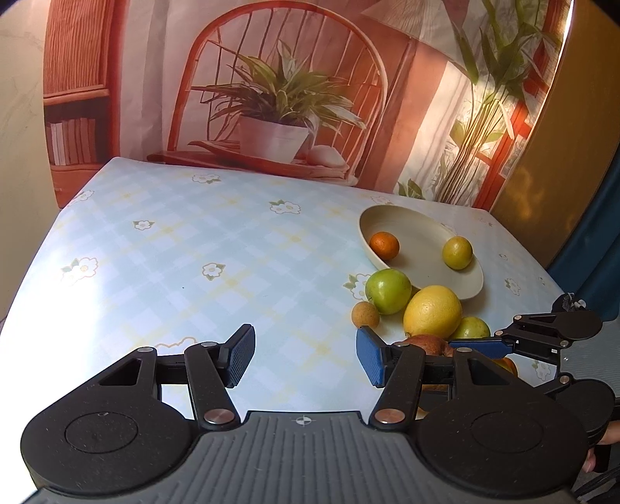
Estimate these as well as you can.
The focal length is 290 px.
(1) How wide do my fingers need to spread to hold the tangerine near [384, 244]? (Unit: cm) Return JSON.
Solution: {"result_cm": 3.8}
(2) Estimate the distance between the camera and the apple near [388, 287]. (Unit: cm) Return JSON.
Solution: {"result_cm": 26.7}
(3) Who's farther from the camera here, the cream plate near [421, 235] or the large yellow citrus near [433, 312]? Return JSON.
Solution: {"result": "cream plate"}
